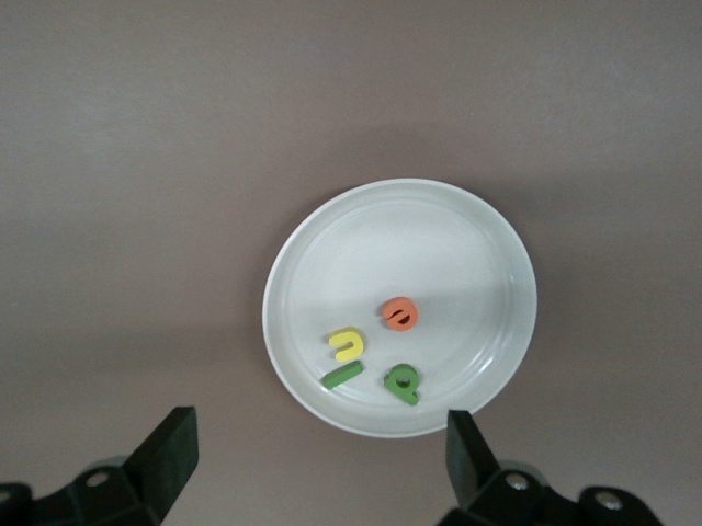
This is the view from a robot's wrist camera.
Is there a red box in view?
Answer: no
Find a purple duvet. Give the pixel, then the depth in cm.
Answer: The camera can't see the purple duvet from here.
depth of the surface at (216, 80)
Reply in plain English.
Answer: The surface at (216, 80) sits about 28.3 cm away.
